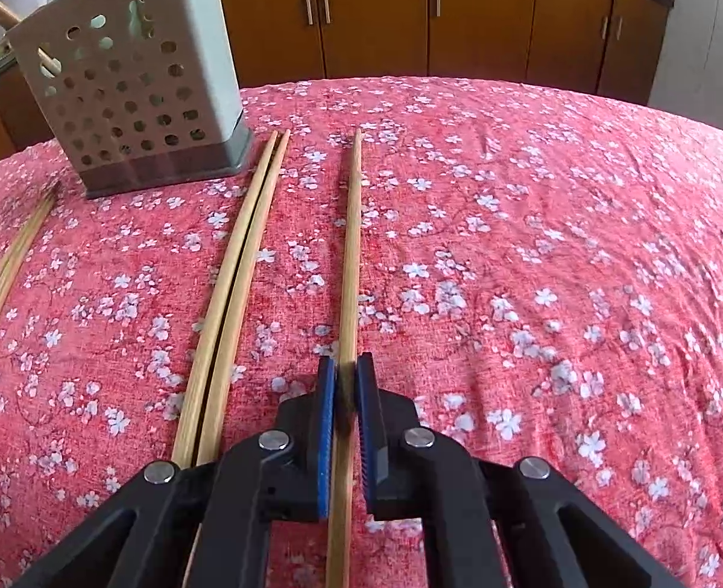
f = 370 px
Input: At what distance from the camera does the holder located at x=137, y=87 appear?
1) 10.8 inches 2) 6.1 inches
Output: 2
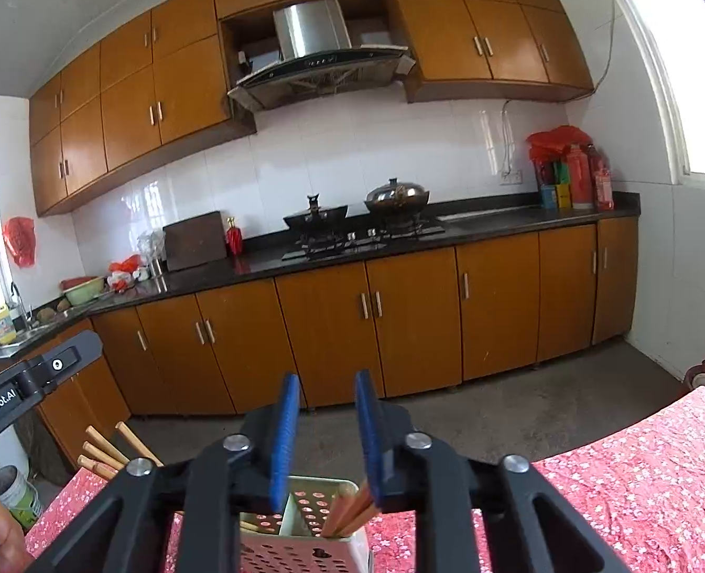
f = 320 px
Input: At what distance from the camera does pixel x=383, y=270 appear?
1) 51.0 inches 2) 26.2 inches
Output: 1
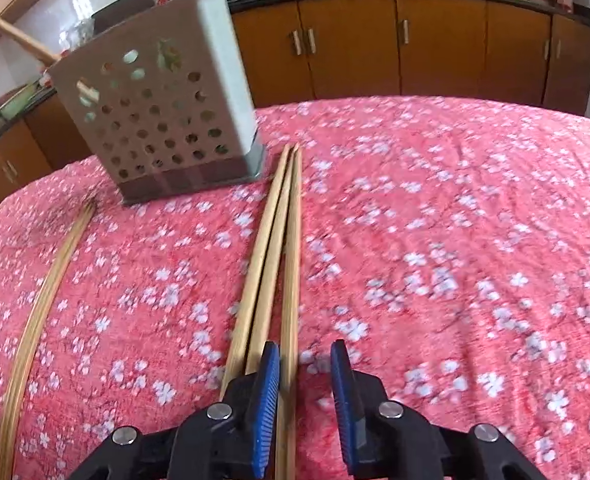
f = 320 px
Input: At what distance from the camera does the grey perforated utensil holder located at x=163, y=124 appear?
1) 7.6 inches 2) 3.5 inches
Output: 1
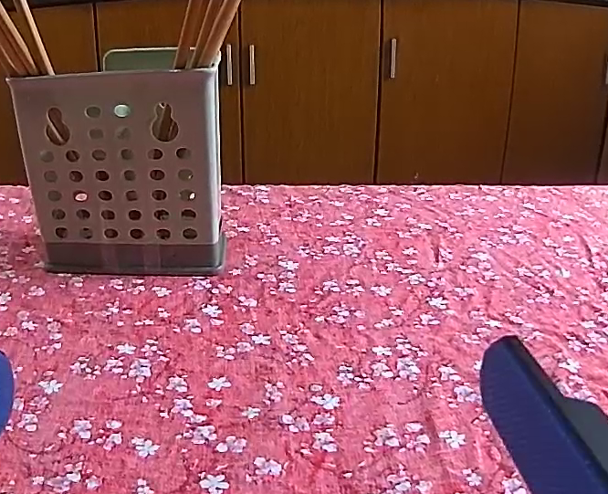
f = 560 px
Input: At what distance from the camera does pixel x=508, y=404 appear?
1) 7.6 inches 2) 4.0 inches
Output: 2
